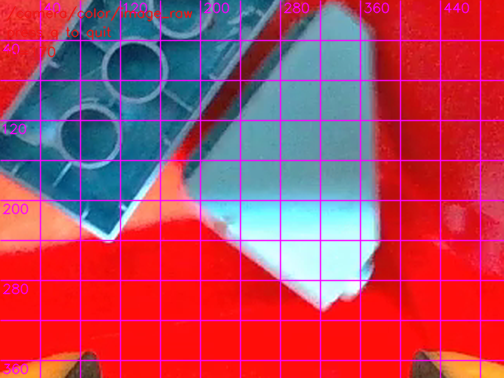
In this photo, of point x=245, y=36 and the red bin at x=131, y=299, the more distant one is the red bin at x=131, y=299.
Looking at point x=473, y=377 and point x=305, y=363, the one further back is point x=305, y=363.
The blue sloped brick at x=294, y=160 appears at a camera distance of 4.6 inches.
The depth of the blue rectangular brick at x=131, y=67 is 4.7 inches.
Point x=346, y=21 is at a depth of 4.5 inches.
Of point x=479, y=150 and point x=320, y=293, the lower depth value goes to point x=479, y=150.
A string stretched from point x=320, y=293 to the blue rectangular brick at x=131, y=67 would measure 2.3 inches.
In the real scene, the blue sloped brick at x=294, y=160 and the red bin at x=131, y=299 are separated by 2.3 inches, point to point.
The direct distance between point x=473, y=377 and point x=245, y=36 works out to 3.0 inches.
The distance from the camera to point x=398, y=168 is 5.2 inches.
